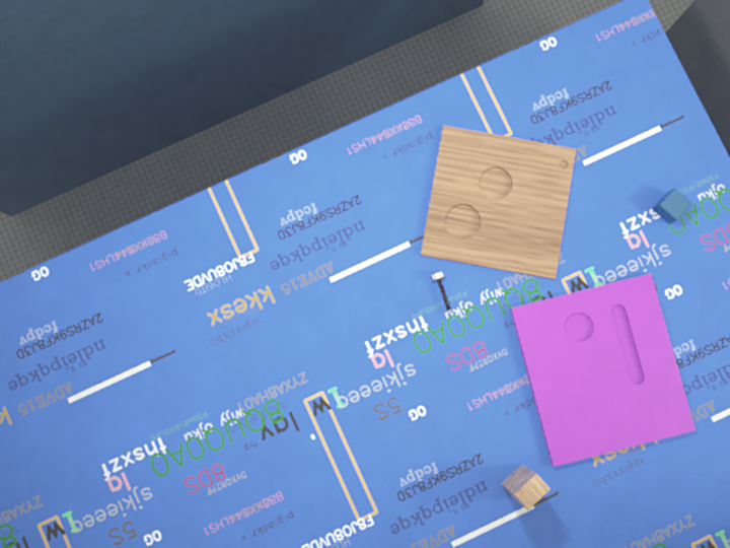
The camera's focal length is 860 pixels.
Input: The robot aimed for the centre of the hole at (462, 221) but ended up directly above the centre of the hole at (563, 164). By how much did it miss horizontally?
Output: approximately 16.2 cm
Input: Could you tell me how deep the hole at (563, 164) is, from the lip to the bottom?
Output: approximately 0.4 cm
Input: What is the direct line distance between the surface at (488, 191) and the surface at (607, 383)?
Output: approximately 30.7 cm
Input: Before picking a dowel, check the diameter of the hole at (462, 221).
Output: approximately 5.0 cm
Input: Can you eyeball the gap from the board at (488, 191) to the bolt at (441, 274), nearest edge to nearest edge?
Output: approximately 1.8 cm
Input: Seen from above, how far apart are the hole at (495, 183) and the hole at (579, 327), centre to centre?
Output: approximately 22.7 cm
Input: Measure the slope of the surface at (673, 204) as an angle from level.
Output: approximately 0 degrees
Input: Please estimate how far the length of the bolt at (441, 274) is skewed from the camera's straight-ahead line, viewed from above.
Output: approximately 20 degrees
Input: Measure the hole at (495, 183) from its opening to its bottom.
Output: approximately 0.7 cm
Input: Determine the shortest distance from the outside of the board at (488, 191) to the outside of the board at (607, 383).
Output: approximately 2.4 cm
